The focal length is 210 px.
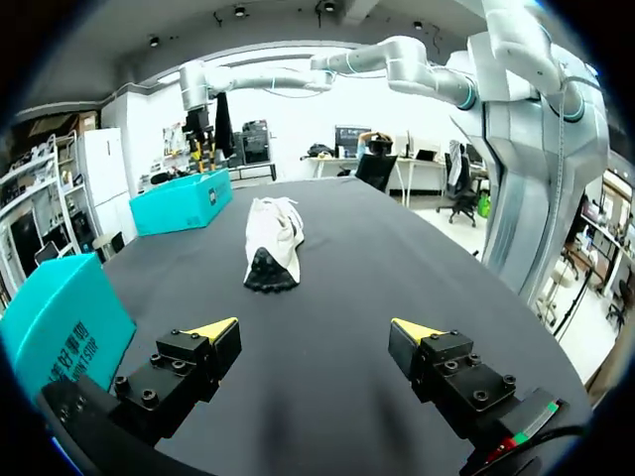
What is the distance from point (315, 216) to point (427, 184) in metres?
3.699

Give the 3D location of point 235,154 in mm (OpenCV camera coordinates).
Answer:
(-1124, -1241, 2599)

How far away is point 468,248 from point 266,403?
2437 mm

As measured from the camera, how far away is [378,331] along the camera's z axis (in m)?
0.240

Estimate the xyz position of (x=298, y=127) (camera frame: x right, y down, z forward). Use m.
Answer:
(-0.282, -1.821, 2.946)

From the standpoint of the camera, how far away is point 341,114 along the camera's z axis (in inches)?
114.70

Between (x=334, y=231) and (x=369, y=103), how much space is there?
3.371m

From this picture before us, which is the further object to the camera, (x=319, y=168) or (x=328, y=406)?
(x=319, y=168)

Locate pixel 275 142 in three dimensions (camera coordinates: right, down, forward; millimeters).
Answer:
(-643, -1591, 3007)

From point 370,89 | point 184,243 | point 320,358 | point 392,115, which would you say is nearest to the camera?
point 320,358

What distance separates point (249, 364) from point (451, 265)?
0.390 m

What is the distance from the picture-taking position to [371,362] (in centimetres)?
20.0

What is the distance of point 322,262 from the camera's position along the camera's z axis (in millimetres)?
392

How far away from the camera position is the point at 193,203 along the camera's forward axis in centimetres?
54.4

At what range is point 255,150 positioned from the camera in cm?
265.4

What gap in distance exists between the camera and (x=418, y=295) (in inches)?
11.50

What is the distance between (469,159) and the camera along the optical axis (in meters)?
3.195

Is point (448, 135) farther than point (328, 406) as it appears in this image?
Yes

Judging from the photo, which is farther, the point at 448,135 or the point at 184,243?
the point at 448,135

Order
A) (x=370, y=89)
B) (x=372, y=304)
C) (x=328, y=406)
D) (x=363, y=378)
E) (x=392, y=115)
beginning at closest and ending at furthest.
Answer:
1. (x=328, y=406)
2. (x=363, y=378)
3. (x=372, y=304)
4. (x=370, y=89)
5. (x=392, y=115)

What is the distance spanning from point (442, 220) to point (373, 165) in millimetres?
1314

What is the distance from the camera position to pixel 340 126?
2.937 metres

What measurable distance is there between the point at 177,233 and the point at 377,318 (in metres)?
0.614
